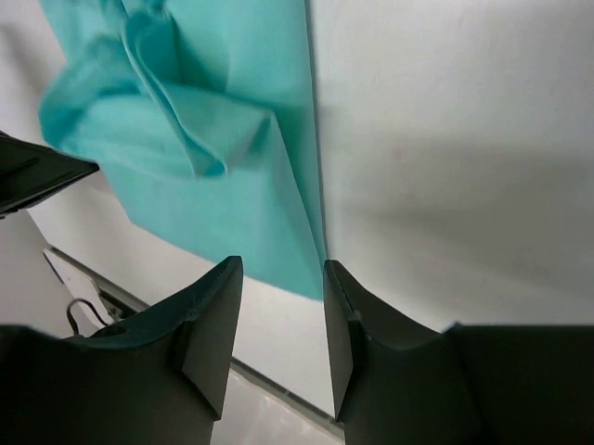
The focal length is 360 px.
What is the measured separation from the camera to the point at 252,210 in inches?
9.29

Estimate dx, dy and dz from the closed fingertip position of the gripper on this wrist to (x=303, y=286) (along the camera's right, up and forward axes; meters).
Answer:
(0.011, -0.026, 0.115)

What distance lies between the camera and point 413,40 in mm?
140

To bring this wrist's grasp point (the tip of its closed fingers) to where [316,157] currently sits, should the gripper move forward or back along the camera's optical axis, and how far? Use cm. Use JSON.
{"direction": "forward", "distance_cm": 4.8}

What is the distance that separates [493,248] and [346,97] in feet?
0.321

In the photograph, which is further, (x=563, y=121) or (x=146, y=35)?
(x=146, y=35)

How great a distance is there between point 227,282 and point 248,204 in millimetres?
122

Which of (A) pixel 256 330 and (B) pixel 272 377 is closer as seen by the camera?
(A) pixel 256 330

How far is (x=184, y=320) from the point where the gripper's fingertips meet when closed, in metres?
0.069

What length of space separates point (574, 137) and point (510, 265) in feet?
0.207

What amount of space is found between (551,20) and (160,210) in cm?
28.5

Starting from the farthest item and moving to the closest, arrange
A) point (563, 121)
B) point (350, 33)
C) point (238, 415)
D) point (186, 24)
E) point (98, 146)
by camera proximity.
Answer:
point (238, 415), point (98, 146), point (186, 24), point (350, 33), point (563, 121)

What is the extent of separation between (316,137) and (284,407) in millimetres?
344

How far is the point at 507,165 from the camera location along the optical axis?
0.473 ft

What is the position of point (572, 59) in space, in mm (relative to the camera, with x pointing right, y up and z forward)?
(89, 54, 116)

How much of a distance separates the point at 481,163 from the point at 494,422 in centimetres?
14.1

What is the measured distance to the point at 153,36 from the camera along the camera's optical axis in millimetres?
192

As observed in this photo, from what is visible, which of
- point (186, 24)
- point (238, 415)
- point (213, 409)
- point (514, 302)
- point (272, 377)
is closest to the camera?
point (213, 409)

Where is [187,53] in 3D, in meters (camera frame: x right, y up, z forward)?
(-0.063, 0.100, 0.207)

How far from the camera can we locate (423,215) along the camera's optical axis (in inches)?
7.06

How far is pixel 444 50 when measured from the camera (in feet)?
0.445

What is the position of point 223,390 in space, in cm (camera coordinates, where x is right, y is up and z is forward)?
(-2.3, -5.2, 11.4)

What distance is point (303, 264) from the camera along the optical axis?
0.810ft

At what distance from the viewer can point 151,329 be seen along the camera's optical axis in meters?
0.076

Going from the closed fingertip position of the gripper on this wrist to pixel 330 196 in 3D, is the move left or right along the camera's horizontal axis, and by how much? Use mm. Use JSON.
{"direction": "right", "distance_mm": 26}

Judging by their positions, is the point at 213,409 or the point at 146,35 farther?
the point at 146,35

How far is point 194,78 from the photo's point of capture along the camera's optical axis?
21.4 centimetres
